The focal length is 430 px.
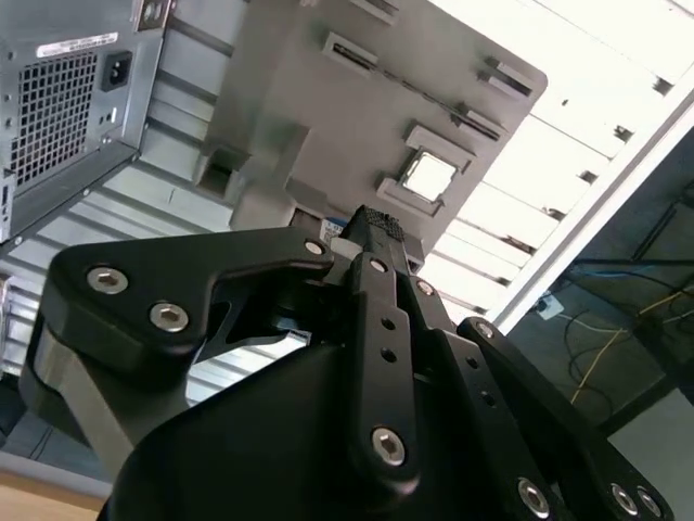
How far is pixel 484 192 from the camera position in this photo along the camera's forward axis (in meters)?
0.370

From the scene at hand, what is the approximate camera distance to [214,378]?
50.3 cm

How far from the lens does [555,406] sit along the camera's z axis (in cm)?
10.3

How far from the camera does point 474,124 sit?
1.022ft

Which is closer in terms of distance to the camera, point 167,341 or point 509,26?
point 167,341

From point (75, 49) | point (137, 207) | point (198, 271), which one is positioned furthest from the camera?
point (137, 207)

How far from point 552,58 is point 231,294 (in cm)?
32.1

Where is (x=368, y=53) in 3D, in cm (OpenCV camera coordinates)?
(1.5, -13.9, 29.2)

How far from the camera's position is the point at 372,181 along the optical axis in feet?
1.177

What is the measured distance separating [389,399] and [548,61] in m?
0.326

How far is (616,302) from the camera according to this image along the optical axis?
139.4 cm

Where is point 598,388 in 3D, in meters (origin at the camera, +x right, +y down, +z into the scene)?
(0.970, 0.502, 1.634)

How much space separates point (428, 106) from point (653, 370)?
68.58 inches

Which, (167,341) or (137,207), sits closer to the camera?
(167,341)

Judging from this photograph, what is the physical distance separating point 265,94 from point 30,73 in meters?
0.156

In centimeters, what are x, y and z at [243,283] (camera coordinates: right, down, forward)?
(-2.3, 0.6, 9.8)

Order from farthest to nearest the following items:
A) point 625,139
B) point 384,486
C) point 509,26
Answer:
point 625,139 > point 509,26 > point 384,486

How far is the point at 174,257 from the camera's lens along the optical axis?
3.47 inches

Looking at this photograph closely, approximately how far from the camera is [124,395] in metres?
0.070

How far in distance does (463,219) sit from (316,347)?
0.318 metres

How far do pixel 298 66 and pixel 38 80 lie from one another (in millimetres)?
166

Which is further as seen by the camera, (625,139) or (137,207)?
(137,207)

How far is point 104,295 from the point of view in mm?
72
